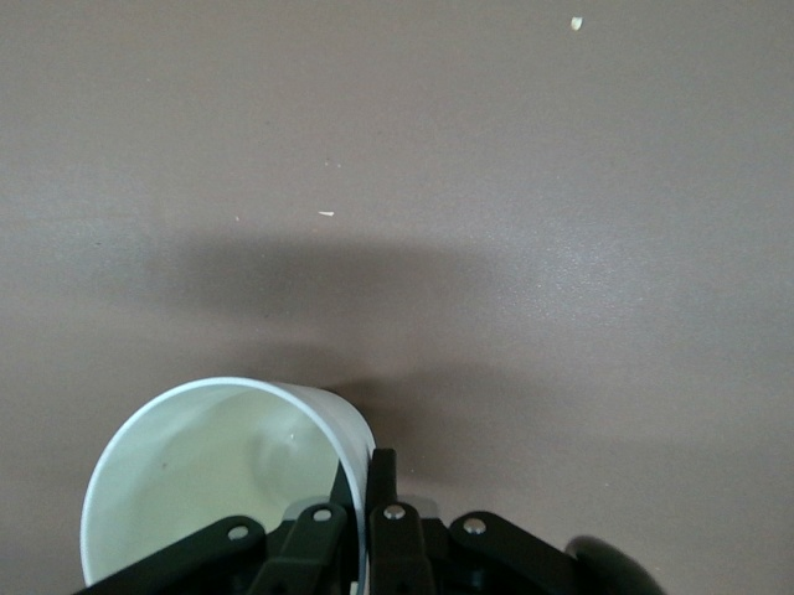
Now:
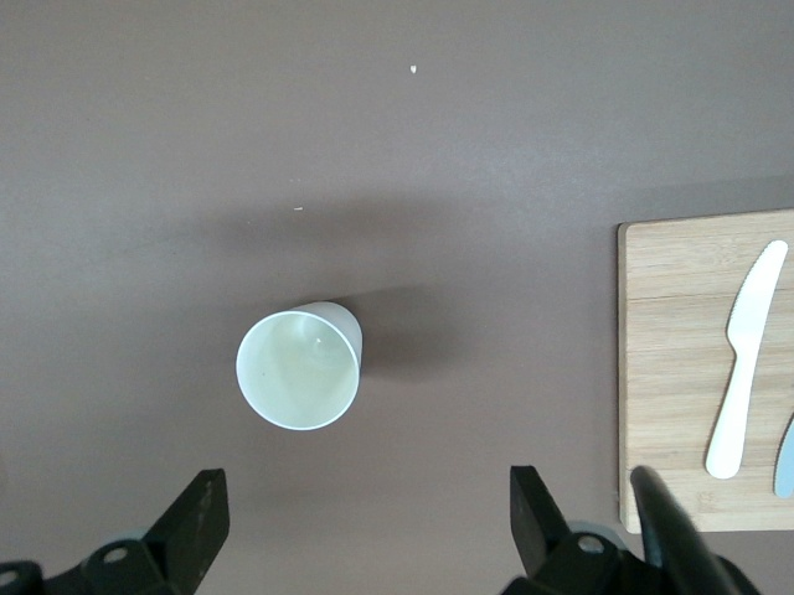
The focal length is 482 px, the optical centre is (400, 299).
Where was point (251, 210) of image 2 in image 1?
[239, 196]
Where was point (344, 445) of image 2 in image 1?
out of view
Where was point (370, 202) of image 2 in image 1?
[448, 226]
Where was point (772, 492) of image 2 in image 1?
out of view
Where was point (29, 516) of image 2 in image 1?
out of view
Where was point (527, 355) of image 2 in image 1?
[667, 552]
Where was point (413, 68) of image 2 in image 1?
[577, 22]
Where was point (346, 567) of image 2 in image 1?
out of view
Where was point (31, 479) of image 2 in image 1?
out of view
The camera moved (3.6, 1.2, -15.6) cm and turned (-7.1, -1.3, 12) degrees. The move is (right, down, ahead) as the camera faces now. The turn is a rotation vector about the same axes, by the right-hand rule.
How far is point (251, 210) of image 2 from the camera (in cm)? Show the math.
In image 1: (239, 196)
Lens distortion: small
Corrected for the turn = (239, 196) rotated by (7.1, 1.3, -12) degrees = (222, 169)
Parallax in y = 169 − 210 = -41 px
Pixels from centre = 169 − 299 = -130 px
Depth = (focal length × move down − pixels from centre × move ahead) ÷ parallax = (482 × 1.2 − (-130) × (-15.6)) ÷ (-41) = (578.4 − 2028) ÷ (-41) = -1449.6 ÷ (-41) = 35.4 cm
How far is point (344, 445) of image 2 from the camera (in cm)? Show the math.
In image 1: out of view, so can't triangulate
Depth by eye ≈ 38.7 cm
